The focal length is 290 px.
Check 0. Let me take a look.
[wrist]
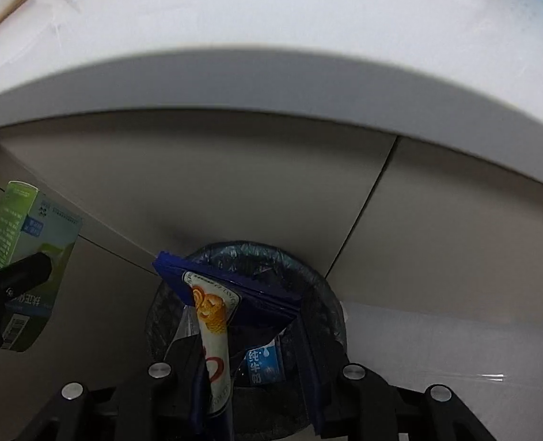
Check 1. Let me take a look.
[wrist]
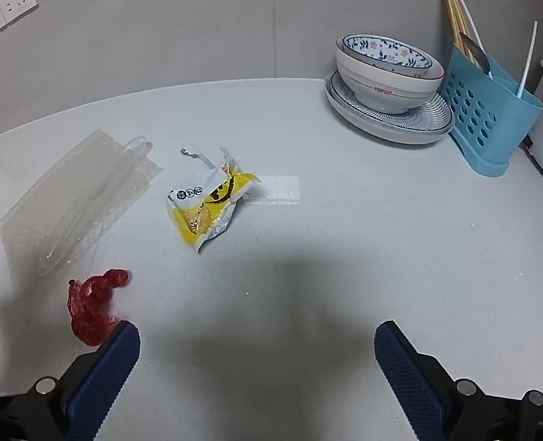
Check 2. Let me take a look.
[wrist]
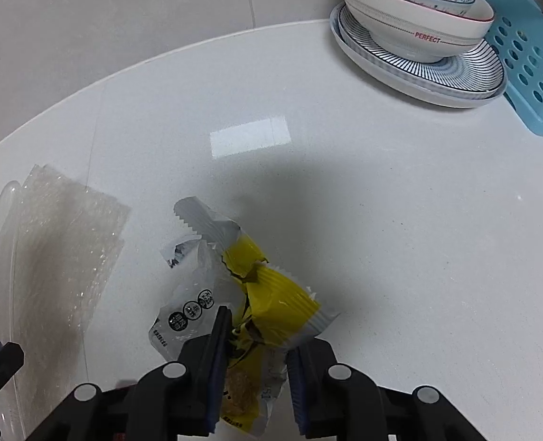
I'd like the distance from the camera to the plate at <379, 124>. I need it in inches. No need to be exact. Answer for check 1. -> 13 inches
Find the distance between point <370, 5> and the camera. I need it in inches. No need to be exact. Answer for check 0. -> 4 inches
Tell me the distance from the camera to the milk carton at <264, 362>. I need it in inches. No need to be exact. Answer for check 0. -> 21 inches
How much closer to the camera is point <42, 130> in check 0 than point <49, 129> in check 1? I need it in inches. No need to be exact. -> 9 inches
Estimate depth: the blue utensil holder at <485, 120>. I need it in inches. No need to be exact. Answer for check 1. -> 12 inches
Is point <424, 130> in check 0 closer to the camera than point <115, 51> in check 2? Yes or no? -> Yes
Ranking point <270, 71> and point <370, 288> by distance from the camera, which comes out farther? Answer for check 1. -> Point <270, 71>
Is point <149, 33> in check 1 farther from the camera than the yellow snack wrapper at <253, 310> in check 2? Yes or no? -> Yes
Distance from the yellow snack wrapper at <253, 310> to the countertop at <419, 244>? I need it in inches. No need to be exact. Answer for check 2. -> 6 inches
